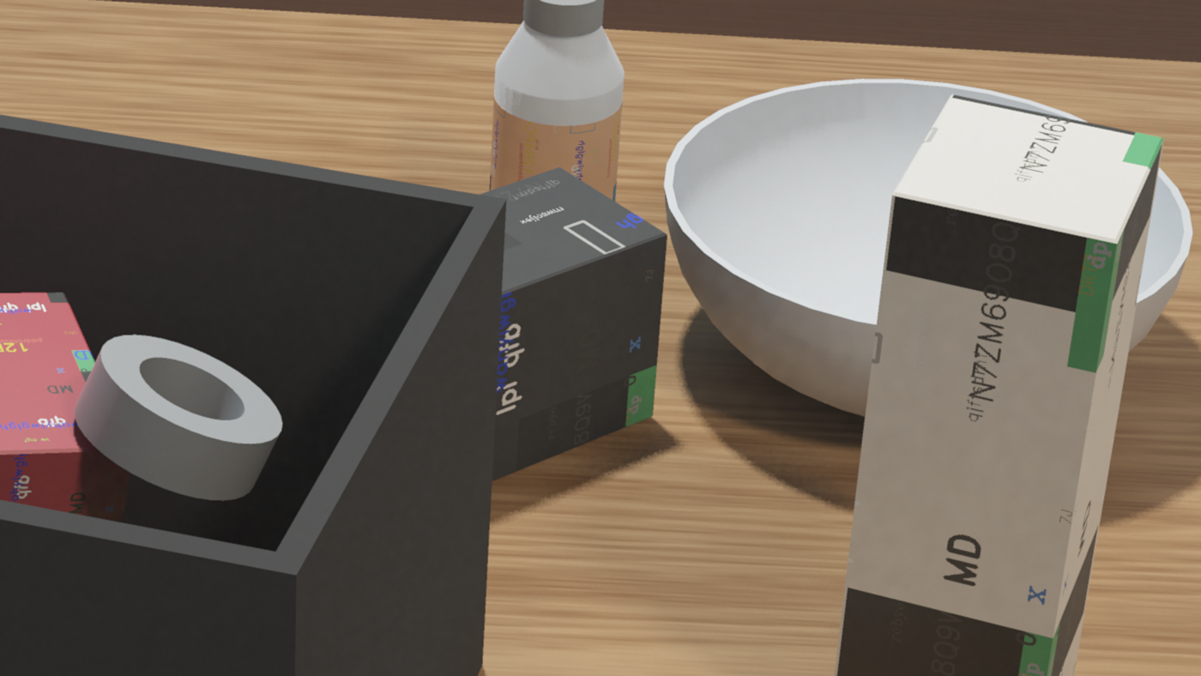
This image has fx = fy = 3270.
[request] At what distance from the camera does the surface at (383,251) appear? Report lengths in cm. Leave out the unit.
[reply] 96.9
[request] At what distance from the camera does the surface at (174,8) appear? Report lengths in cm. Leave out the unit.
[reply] 144.5
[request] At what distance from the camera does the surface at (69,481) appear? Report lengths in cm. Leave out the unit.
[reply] 91.0
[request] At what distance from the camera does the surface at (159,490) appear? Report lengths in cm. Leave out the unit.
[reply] 103.2
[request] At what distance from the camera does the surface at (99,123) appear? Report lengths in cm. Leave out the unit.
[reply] 134.7
